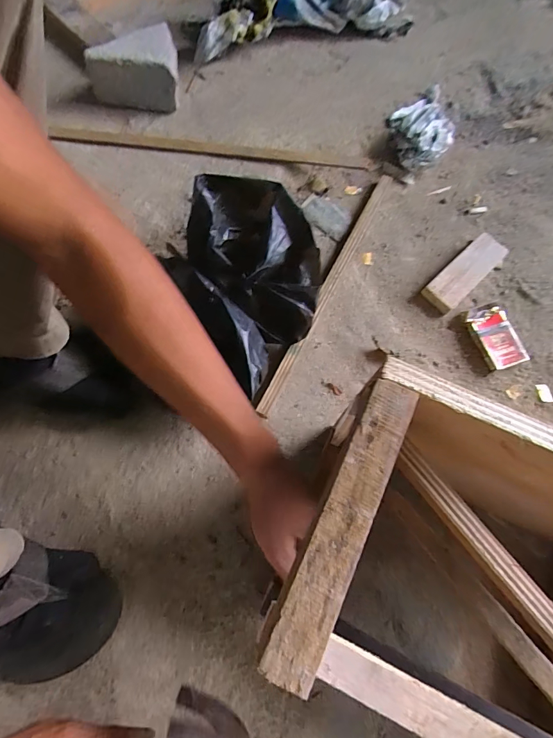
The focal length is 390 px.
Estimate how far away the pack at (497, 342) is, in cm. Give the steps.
Endpoints: (479, 307), (511, 367)
Physical span ≈ 9.6 cm
Span in pixels = √((511 - 479)² + (367 - 307)²) = 68 px
Depth = focal length · physical span / span in pixels = 390 · 9.6 / 68 = 55.1 cm
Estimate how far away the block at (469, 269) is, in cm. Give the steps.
Endpoints: (431, 305), (498, 242)
Physical span ≈ 13.8 cm
Span in pixels = √((498 - 431)² + (305 - 242)²) = 92 px
Depth = focal length · physical span / span in pixels = 390 · 13.8 / 92 = 58.5 cm
